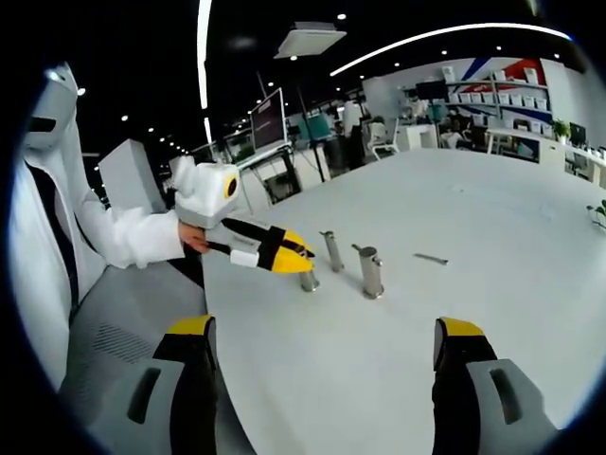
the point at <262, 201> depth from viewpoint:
212.1 cm.
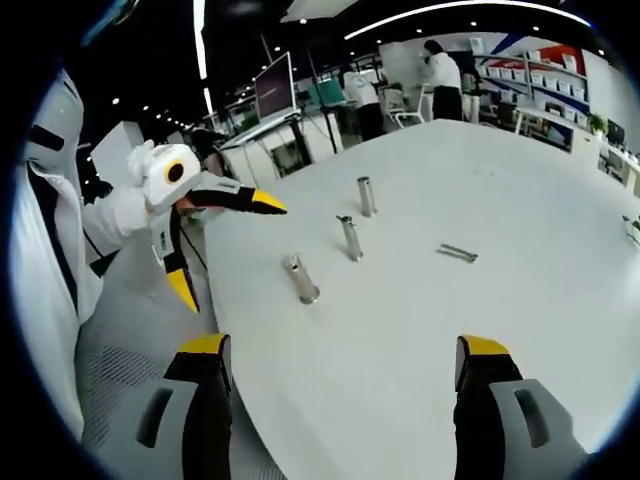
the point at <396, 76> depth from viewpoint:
373.4 cm.
